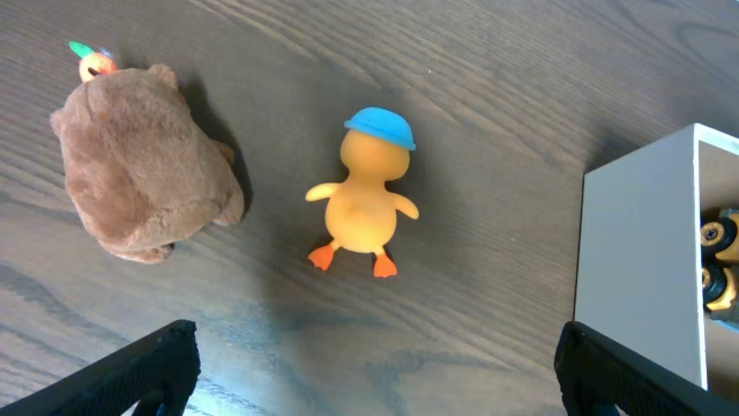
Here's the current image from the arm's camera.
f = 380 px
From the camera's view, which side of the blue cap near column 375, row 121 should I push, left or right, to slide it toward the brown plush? Right
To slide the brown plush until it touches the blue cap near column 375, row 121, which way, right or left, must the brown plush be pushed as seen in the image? Right
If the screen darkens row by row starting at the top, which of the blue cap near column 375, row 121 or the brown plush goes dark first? The blue cap
